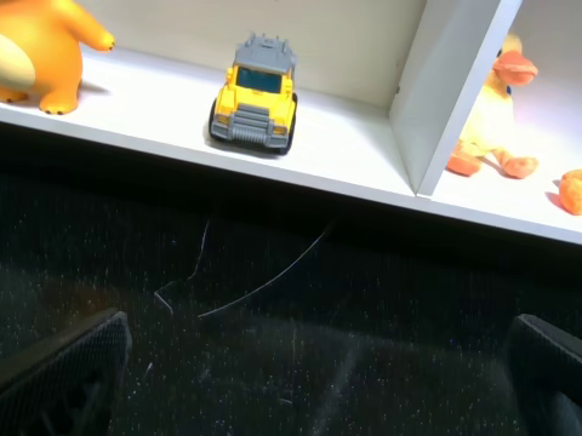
To guide a person at the camera from the yellow truck to the yellow duck plush, do I say go right or left? right
Pushing the yellow duck plush from its right side in the image, would it travel toward the middle or the edge of the photo? the middle
